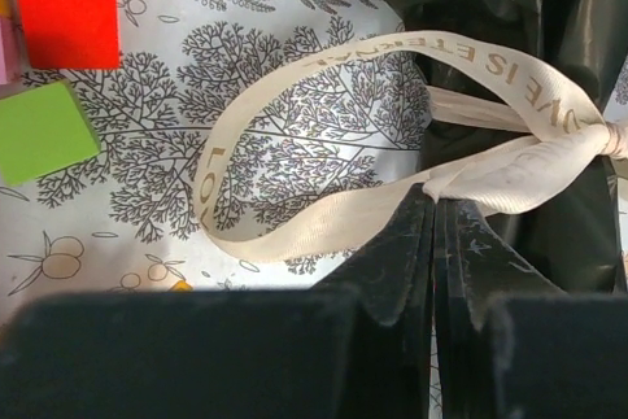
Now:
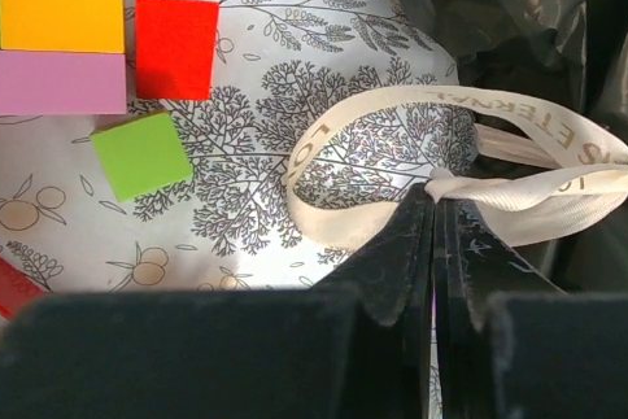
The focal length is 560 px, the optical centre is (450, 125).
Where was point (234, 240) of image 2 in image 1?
[161, 224]
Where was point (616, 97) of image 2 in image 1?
[578, 49]
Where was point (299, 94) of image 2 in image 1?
[226, 59]
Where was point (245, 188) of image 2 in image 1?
[171, 166]
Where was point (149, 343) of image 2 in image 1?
on the gripper
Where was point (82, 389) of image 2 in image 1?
on the gripper
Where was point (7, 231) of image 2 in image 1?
out of view
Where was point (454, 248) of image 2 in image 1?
on the gripper
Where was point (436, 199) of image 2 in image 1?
on the gripper
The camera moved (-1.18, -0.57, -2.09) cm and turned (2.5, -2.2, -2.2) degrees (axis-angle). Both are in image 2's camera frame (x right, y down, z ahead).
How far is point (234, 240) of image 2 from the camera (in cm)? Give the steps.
Match in image 1: (161, 224)
Lens distortion: small
Corrected for the turn = (161, 224) rotated by (-2.5, 2.2, 2.2) degrees = (182, 237)
Disparity in x = 182 − 234 = -52 px
Pixels from centre = 182 − 450 = -268 px
Depth = (focal length × move right − pixels from centre × move ahead) / disparity = (560 × (-1.18) − (-268) × (-2.09)) / (-52) = (-660.8 − 560.12) / (-52) = -1220.92 / (-52) = 23.5 cm
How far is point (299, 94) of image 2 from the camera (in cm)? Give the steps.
Match in image 1: (226, 59)
Lens distortion: small
Corrected for the turn = (226, 59) rotated by (-2.5, 2.2, 2.2) degrees = (254, 76)
Disparity in x = 254 − 299 = -45 px
Pixels from centre = 254 − 450 = -196 px
Depth = (focal length × move right − pixels from centre × move ahead) / disparity = (560 × (-1.18) − (-196) × (-2.09)) / (-45) = (-660.8 − 409.64) / (-45) = -1070.44 / (-45) = 23.8 cm
